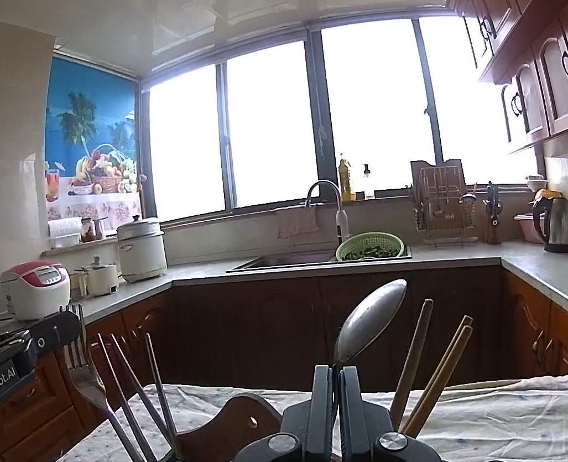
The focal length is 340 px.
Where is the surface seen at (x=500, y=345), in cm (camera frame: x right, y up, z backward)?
(80.6, -40.8, -103.6)

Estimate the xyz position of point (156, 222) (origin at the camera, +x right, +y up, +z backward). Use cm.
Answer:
(-69.4, 6.3, -176.6)

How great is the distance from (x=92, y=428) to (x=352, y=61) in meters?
2.318

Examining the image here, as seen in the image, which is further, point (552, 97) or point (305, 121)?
point (305, 121)

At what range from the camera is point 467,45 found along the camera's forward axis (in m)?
1.565

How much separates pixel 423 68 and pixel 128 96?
205.2 centimetres

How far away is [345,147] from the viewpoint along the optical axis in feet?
6.574

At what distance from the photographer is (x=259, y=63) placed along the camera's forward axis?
84.99 inches

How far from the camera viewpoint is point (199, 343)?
152.8cm

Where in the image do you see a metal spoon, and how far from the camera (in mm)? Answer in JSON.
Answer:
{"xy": [373, 320], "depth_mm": 114}

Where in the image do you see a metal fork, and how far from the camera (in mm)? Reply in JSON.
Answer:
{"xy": [76, 349], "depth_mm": 182}

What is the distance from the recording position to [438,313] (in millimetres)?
1161

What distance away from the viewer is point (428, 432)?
325mm

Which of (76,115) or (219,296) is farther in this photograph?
(76,115)

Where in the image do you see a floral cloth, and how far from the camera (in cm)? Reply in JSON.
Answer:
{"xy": [545, 438], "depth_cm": 24.4}

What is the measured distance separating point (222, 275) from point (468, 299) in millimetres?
1010

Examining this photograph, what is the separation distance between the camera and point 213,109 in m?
2.267

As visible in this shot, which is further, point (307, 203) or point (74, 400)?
point (307, 203)

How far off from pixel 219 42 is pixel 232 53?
0.142 metres

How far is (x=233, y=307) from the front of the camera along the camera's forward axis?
1445 millimetres
